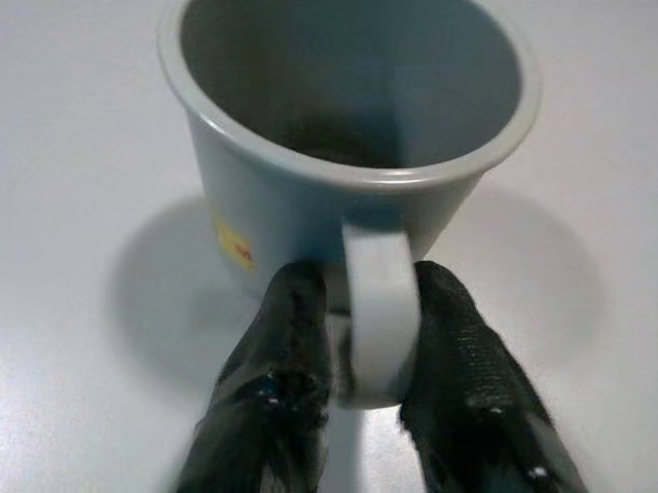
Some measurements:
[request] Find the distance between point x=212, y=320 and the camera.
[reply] 145 millimeters
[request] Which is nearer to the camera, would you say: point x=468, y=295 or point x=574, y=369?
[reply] point x=468, y=295
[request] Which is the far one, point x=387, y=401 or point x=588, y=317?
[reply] point x=588, y=317
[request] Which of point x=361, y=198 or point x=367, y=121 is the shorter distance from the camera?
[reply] point x=361, y=198
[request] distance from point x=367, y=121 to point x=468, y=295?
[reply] 93 millimeters
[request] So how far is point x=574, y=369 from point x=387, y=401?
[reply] 117 millimeters
